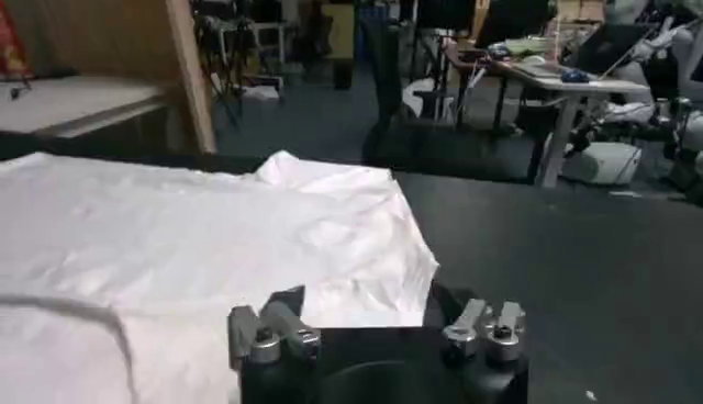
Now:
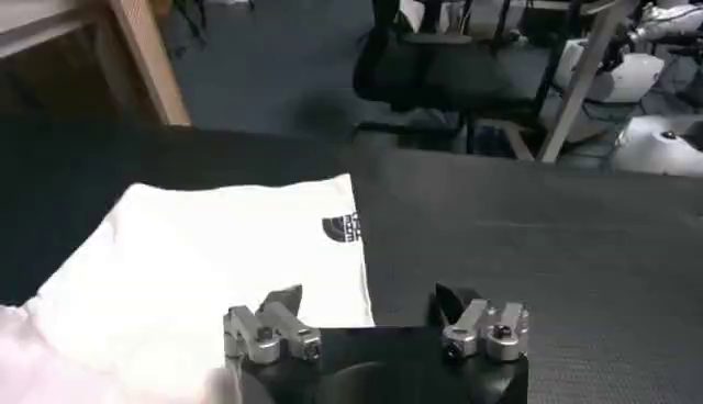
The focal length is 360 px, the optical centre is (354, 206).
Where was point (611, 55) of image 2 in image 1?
[580, 141]
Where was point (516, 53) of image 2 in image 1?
[512, 141]
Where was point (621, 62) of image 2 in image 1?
[587, 146]
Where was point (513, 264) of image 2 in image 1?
[423, 217]
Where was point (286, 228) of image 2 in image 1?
[296, 199]
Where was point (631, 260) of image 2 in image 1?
[495, 219]
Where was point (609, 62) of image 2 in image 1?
[579, 146]
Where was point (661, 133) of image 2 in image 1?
hidden
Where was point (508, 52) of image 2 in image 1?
[506, 140]
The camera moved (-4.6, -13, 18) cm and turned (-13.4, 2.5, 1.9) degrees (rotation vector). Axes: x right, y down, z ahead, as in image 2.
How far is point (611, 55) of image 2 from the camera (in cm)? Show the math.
Same point in image 1: (580, 141)
Lens distortion: small
With the camera's turn undone = (580, 141) rotated by (13.4, -2.5, -1.9) degrees = (571, 44)
Shift in x = 571 - 611 = -40 px
Pixels from centre = 571 - 354 = 217 px
Depth = (focal length × move right - pixels from centre × move ahead) / shift = (360 × (-4.6) - 217 × 18) / (-40) = (-1656 - 3906) / (-40) = -5562 / (-40) = 139.1 cm
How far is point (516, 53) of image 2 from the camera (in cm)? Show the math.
Same point in image 1: (512, 141)
Lens distortion: small
With the camera's turn undone = (512, 141) rotated by (13.4, -2.5, -1.9) degrees = (501, 45)
Shift in x = 501 - 516 = -15 px
Pixels from centre = 501 - 354 = 147 px
Depth = (focal length × move right - pixels from centre × move ahead) / shift = (360 × (-4.6) - 147 × 18) / (-15) = (-1656 - 2646) / (-15) = -4302 / (-15) = 286.8 cm
